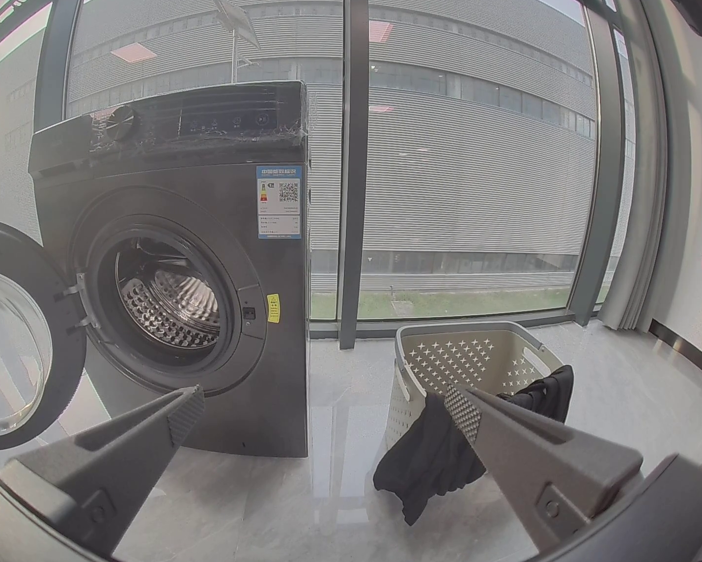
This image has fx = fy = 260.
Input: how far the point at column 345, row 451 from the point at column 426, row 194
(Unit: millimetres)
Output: 975
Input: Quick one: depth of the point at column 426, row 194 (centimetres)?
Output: 102.9
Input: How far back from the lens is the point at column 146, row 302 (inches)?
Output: 20.2
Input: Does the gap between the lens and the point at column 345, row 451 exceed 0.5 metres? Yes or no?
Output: Yes.
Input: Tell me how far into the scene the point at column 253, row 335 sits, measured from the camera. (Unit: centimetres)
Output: 43.9
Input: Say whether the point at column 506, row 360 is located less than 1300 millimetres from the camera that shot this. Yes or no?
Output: Yes.
